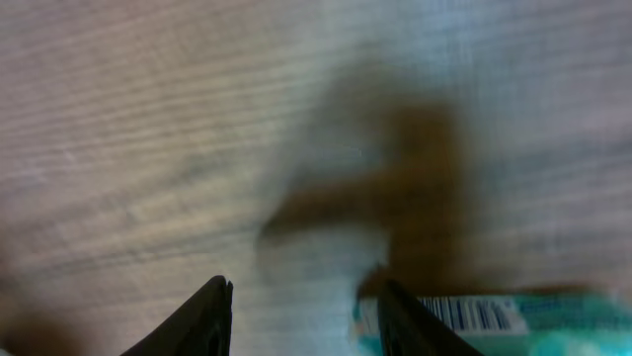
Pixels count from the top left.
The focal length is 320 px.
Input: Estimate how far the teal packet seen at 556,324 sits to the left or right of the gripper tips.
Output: 2.9 in to the right.
